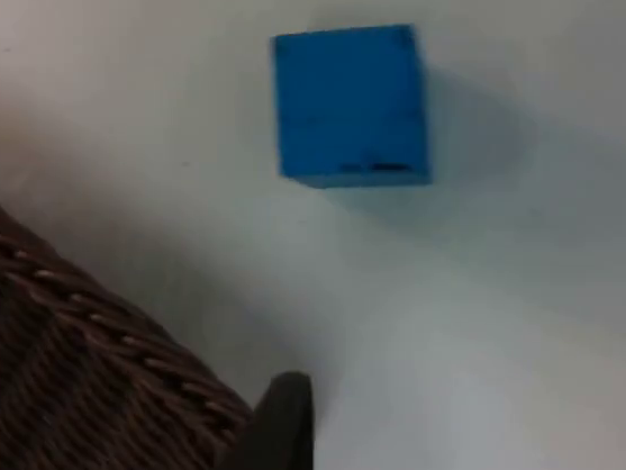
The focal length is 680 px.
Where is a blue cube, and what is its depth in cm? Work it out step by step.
Position in the image: (351, 104)
Edges: (277, 114), (425, 103)
Size in the image = sqrt((425 - 277)^2 + (114 - 103)^2) = 148 px
True size ≈ 5.0 cm
Depth = focal length * true size / size in the image = 680 * 5.0 / 148 = 23.0 cm
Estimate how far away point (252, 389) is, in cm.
27.8
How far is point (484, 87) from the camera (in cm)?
26.9
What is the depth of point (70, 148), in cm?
29.6
